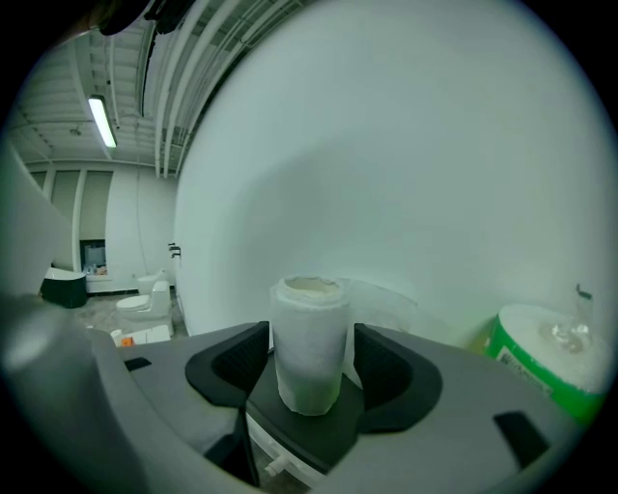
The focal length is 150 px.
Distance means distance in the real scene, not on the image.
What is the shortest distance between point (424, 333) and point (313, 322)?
91mm

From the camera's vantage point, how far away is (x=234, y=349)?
0.062m

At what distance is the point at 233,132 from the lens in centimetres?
31.5

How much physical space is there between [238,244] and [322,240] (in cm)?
19.2

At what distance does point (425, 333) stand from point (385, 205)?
4.21 inches

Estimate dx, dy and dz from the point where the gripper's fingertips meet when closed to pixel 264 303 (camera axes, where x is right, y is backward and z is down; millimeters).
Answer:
(-65, -113, 35)

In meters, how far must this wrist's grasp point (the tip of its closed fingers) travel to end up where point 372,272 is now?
0.069

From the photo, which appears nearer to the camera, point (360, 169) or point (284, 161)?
point (360, 169)

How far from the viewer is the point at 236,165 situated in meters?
0.283

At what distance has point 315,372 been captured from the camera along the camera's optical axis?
0.084 metres

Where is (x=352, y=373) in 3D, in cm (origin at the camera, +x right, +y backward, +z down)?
(4.5, -12.1, 13.1)

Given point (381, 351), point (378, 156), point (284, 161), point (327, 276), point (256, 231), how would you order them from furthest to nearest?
point (256, 231)
point (284, 161)
point (327, 276)
point (378, 156)
point (381, 351)

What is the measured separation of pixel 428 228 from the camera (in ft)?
0.289

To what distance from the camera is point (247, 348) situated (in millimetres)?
73

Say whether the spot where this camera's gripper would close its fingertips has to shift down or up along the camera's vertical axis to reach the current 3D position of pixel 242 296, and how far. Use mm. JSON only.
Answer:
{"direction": "down", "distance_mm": 43}

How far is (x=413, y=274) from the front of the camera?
0.312ft

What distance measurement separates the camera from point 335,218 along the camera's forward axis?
5.39 inches

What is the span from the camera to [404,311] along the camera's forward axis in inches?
3.88

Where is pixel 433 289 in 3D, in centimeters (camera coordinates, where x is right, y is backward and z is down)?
(9.0, -8.6, 3.0)

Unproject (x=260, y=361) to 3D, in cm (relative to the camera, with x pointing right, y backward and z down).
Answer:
(-3.4, -8.4, 7.9)

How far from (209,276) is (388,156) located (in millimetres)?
540

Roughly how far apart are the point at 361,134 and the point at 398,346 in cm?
16.9

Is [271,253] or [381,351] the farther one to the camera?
[271,253]

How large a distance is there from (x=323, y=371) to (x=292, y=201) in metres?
0.173

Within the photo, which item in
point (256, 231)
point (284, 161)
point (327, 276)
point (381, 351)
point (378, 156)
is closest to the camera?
point (381, 351)

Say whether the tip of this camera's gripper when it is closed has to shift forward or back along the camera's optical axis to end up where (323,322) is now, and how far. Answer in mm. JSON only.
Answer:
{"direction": "back", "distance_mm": 28}
